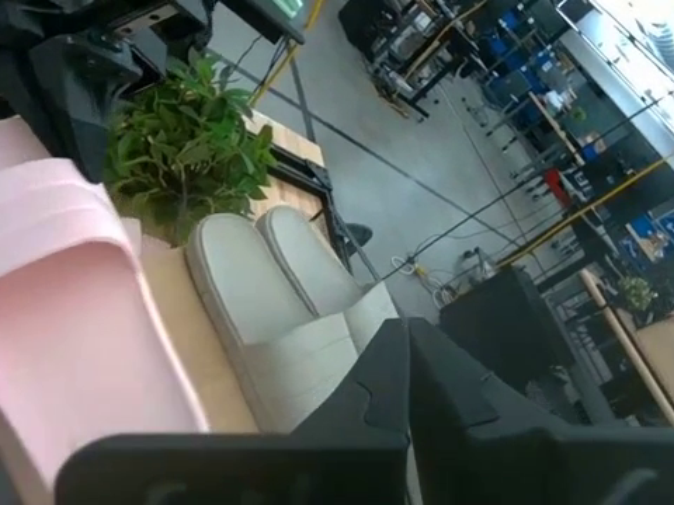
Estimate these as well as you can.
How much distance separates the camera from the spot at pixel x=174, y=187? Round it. Approximately 22 in
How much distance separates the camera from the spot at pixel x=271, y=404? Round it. Approximately 13 in
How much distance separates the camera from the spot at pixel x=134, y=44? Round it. Approximately 12 in
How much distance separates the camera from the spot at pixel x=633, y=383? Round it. Approximately 95 in
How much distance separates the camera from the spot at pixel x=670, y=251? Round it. Approximately 121 in
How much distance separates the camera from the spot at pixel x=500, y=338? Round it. Approximately 94 in
